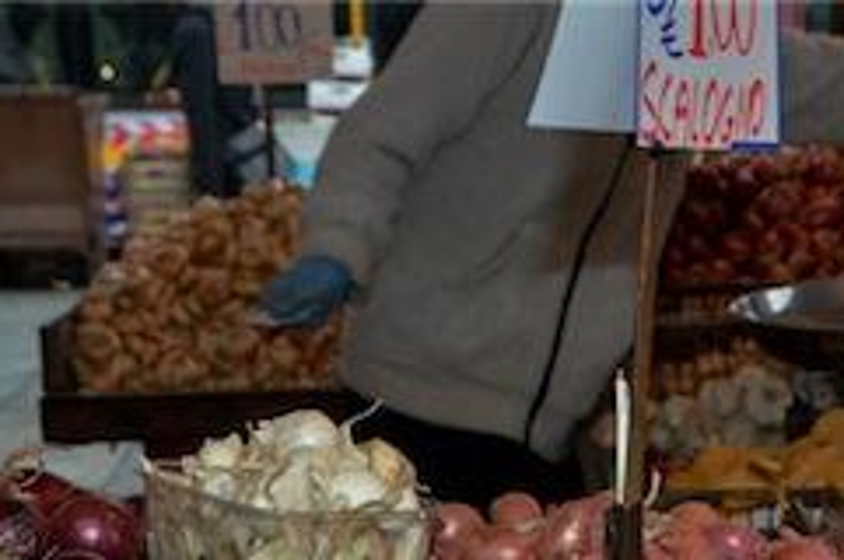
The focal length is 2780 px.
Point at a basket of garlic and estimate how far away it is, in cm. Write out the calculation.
Location: (288, 530)
Edges: (148, 523), (425, 537)
Apparent size = √((425 - 148)² + (537 - 523)²) = 277 px
Real size ≈ 20.3 cm
Distance from the camera = focal length × real size / apparent size = 2780 × 20.3 / 277 = 203.7 cm
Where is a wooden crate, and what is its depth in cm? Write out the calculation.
Location: (152, 407)
Edges: (40, 397), (348, 418)
Apparent size = √((348 - 40)² + (418 - 397)²) = 309 px
Real size ≈ 37.3 cm
Distance from the camera = focal length × real size / apparent size = 2780 × 37.3 / 309 = 335.6 cm
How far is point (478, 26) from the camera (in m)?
2.718
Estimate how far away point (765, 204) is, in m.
3.781
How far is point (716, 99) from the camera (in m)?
1.722
